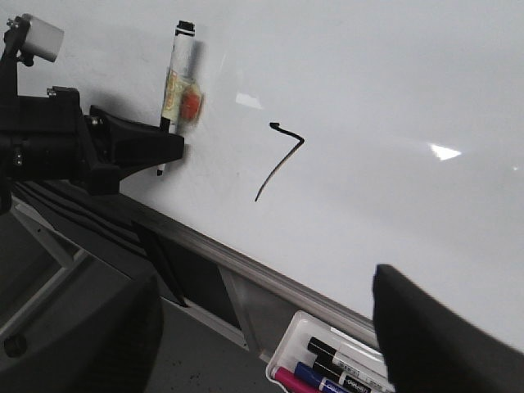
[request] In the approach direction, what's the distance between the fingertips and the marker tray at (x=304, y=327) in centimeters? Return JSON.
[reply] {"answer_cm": 27.7}
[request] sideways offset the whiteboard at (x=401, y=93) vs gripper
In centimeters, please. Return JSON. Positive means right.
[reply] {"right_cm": 9.4}
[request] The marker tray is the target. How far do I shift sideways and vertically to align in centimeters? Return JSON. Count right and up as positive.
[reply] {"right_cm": 4.9, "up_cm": -24.0}
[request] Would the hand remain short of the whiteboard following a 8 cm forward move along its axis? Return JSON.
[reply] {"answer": true}
